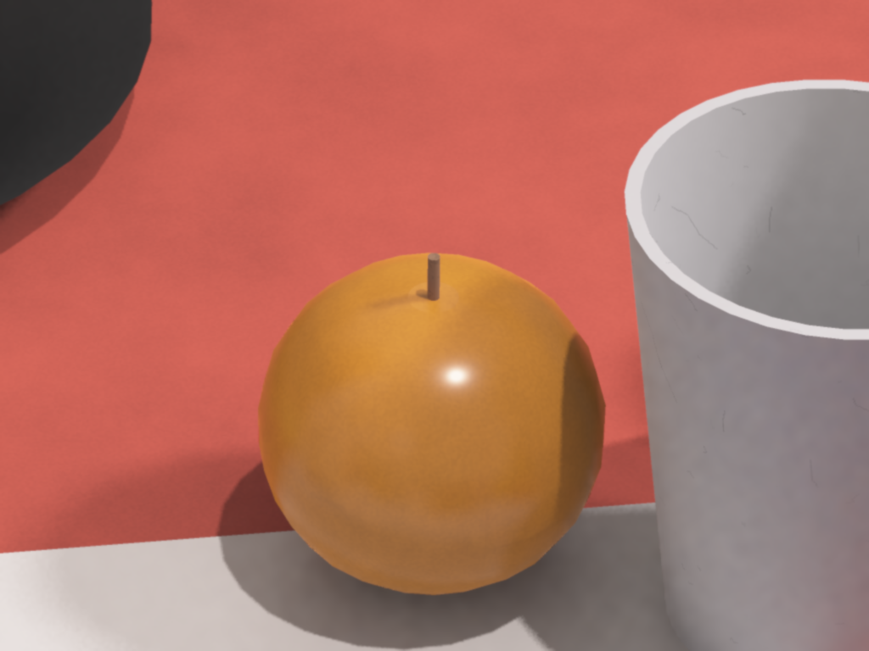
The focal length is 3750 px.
**Question:** For this image, determine the depth of pixel [140, 503].
**Answer:** That's 80.2 centimetres.

**Question:** Distance of pixel [705, 242] from the lens?
**Answer:** Approximately 75.3 centimetres.

**Question:** Quick one: depth of pixel [288, 310]?
**Answer:** 85.6 centimetres.

